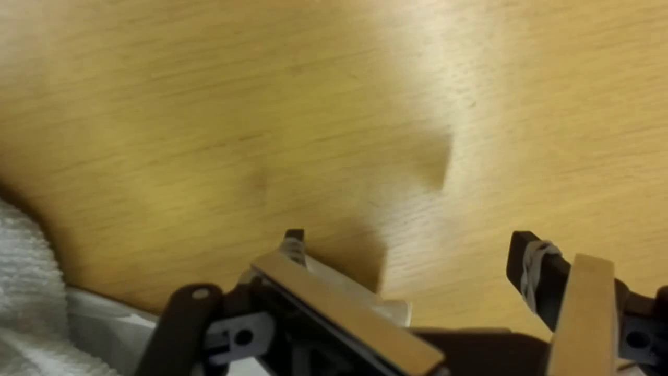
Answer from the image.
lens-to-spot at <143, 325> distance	213 mm.
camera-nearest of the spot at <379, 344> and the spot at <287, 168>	The spot at <379, 344>.
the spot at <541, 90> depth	183 mm.
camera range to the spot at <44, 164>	179 mm.
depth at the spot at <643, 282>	238 mm.
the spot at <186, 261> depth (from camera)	206 mm.
